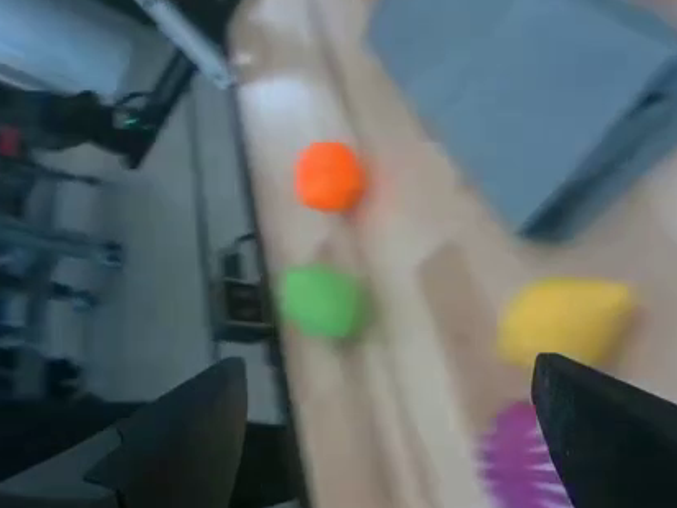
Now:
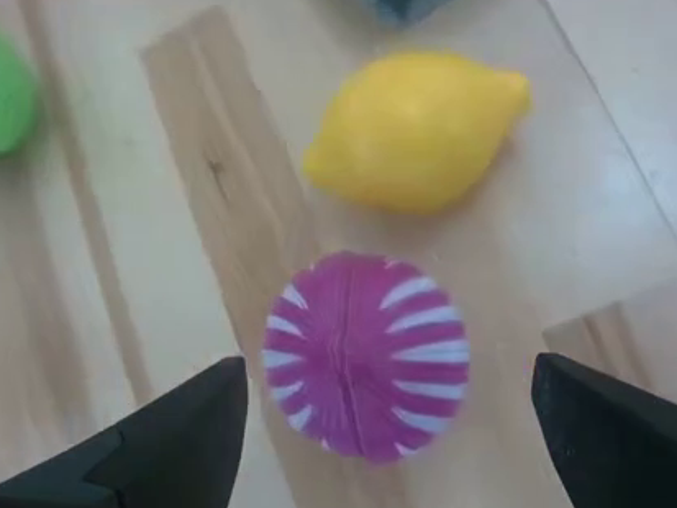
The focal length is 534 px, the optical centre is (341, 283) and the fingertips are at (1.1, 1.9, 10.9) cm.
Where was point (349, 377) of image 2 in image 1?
[520, 480]
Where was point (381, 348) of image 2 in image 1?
[527, 462]
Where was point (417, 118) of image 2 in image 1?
[548, 325]
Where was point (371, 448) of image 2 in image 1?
out of view
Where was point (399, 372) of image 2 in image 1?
[542, 477]
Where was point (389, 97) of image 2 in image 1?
[533, 312]
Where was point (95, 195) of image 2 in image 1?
[397, 361]
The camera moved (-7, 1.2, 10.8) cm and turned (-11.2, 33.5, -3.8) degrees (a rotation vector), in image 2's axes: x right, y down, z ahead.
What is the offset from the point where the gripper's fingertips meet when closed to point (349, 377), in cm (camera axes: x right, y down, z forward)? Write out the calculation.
Match in image 1: (520, 480)
Lens distortion: small
Corrected for the turn = (520, 480) rotated by (11.2, -33.5, 3.8) degrees = (187, 364)
Shift in x = 187 - 349 = -162 px
Pixels from centre = 187 - 341 = -154 px
Depth = (focal length × move right - pixels from centre × move ahead) / shift = (534 × (-7) - (-154) × 10.8) / (-162) = (-3738 - (-1663.2)) / (-162) = -2074.8 / (-162) = 12.8 cm
Right of the camera = (x - centre x) × depth / focal length = (349 - 341) × 12.8 / 534 = 0.2 cm
Down from the camera = (y - centre y) × depth / focal length = (377 - 283) × 12.8 / 534 = 2.3 cm
Offset = (right, down, depth) - fingertips = (0.2, 2.3, 12.8) - (1.1, 1.9, 10.9) = (-0.9, 0.4, 1.9) cm
Between the fingers? no
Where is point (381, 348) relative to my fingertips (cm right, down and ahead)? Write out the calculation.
Match in image 1: (527, 462)
Lens distortion: small
Corrected for the turn = (527, 462) rotated by (11.2, -33.5, 3.8) degrees = (195, 348)
Shift in x = 195 - 381 = -186 px
Pixels from centre = 195 - 341 = -146 px
Depth = (focal length × move right - pixels from centre × move ahead) / shift = (534 × (-7) - (-146) × 10.8) / (-186) = (-3738 - (-1576.8)) / (-186) = -2161.2 / (-186) = 11.6 cm
Right of the camera = (x - centre x) × depth / focal length = (381 - 341) × 11.6 / 534 = 0.9 cm
Down from the camera = (y - centre y) × depth / focal length = (348 - 283) × 11.6 / 534 = 1.4 cm
Offset = (right, down, depth) - fingertips = (0.9, 1.4, 11.6) - (1.1, 1.9, 10.9) = (-0.2, -0.5, 0.7) cm
Between the fingers? maybe
